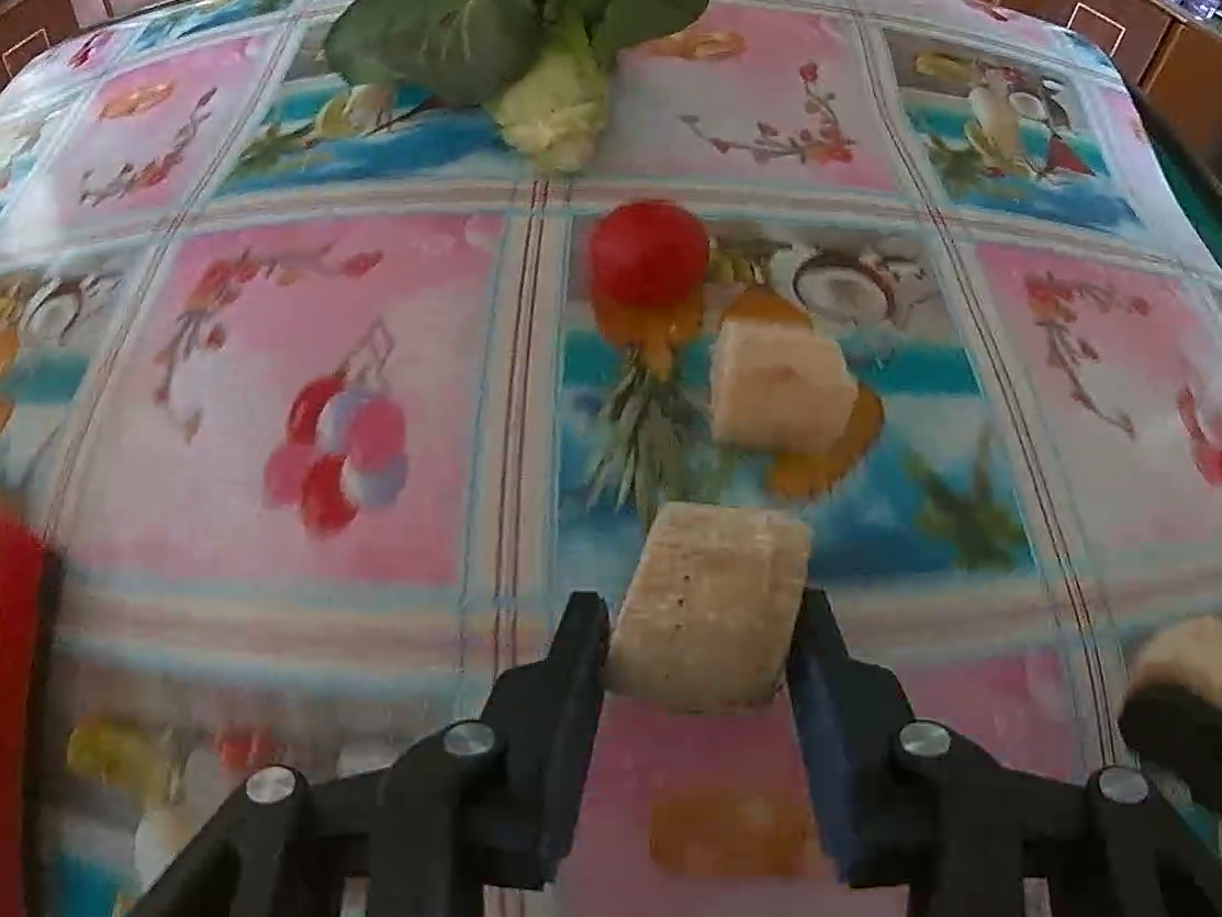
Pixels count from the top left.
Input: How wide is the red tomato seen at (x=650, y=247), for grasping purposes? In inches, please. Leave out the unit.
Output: 1.3
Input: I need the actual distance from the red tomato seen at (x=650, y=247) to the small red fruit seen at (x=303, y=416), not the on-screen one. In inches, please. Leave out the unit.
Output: 4.0
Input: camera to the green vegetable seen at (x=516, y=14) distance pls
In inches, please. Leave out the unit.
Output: 7.1
